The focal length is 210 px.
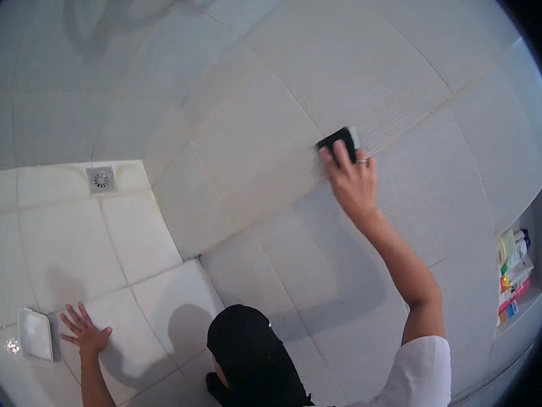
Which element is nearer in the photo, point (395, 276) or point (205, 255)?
point (395, 276)

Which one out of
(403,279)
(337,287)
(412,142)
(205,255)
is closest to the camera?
(403,279)

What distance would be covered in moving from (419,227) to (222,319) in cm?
48.7

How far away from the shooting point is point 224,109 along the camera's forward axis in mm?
490

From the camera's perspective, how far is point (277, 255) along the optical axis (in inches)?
22.56

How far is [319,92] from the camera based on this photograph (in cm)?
37.9

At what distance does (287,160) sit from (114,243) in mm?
553

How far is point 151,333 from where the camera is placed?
1.438ft

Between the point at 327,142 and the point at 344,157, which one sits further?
the point at 327,142

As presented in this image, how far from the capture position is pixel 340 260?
19.04 inches

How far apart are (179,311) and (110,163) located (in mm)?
579

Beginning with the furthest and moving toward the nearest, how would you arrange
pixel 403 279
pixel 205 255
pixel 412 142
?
pixel 205 255 → pixel 412 142 → pixel 403 279

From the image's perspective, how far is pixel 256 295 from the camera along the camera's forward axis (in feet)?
2.046

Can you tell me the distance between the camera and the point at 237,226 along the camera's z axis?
55.7 centimetres

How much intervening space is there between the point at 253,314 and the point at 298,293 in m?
0.168

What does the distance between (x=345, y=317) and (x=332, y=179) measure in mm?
384

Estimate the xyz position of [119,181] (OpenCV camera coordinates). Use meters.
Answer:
(-0.538, -0.080, 0.592)

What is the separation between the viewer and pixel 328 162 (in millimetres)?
371

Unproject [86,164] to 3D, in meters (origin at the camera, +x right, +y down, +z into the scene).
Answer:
(-0.650, -0.139, 0.511)

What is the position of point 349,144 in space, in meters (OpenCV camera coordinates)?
(0.145, -0.106, 0.349)

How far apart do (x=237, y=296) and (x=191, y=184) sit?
0.403 meters

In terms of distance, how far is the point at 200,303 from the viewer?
0.631 metres

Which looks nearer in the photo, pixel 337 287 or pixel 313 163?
pixel 313 163
